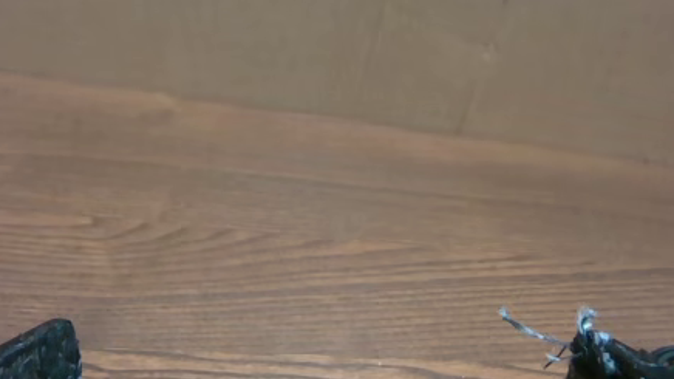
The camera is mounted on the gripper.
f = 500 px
Taking depth into account, what's the distance between the surface at (x=606, y=113) and the surface at (x=107, y=259)? Report lengths in m. Answer in JSON.
Answer: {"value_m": 0.66}
For this image, determine the depth of the surface at (x=589, y=218). Report lengths in m. Answer in JSON.
Answer: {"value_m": 0.55}
closest to cam between the surface at (x=285, y=149) and the surface at (x=606, y=113)? Answer in JSON.
Answer: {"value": "surface at (x=285, y=149)"}
dist the surface at (x=603, y=172) to the surface at (x=390, y=294)? Report lengths in m. Answer in JSON.
Answer: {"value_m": 0.45}
